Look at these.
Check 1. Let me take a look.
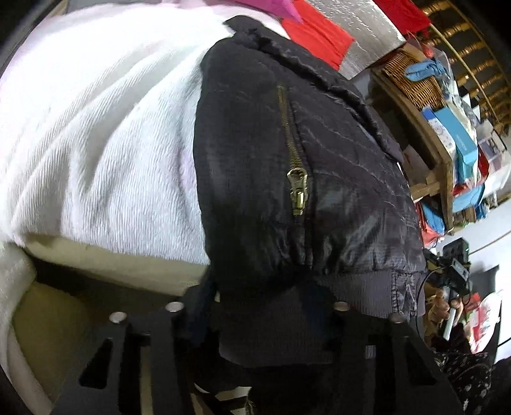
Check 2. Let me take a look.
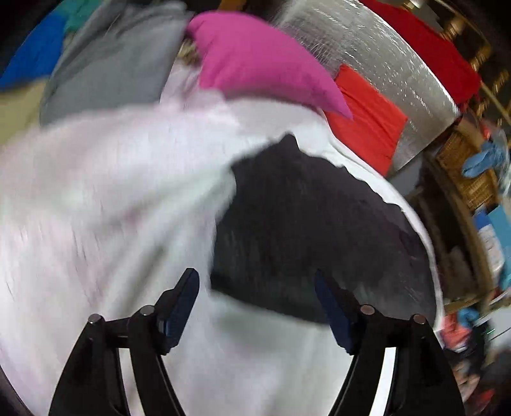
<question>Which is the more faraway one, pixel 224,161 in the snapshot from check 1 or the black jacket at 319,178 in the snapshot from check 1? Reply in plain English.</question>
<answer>Of pixel 224,161 in the snapshot from check 1 and the black jacket at 319,178 in the snapshot from check 1, the more remote from the camera is the black jacket at 319,178 in the snapshot from check 1.</answer>
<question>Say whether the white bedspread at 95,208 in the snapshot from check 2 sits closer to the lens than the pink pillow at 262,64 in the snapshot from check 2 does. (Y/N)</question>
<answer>Y.</answer>
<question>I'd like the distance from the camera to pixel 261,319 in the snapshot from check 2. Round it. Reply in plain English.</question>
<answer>The distance from the camera to pixel 261,319 in the snapshot from check 2 is 17 centimeters.</answer>
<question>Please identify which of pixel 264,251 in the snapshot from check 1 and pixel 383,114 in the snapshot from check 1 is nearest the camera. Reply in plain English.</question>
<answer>Weighing pixel 264,251 in the snapshot from check 1 against pixel 383,114 in the snapshot from check 1 for camera distance, the nearer is pixel 264,251 in the snapshot from check 1.</answer>
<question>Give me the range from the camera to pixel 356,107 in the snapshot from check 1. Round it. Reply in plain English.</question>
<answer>The camera sees pixel 356,107 in the snapshot from check 1 at a depth of 27 centimeters.</answer>
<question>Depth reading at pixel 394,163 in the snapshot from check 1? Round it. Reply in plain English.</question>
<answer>From the lens, pixel 394,163 in the snapshot from check 1 is about 35 centimeters away.</answer>
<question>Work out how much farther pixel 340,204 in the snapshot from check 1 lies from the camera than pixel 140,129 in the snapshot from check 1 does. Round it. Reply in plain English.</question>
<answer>Depth-wise, pixel 340,204 in the snapshot from check 1 exceeds pixel 140,129 in the snapshot from check 1 by 3 centimeters.</answer>
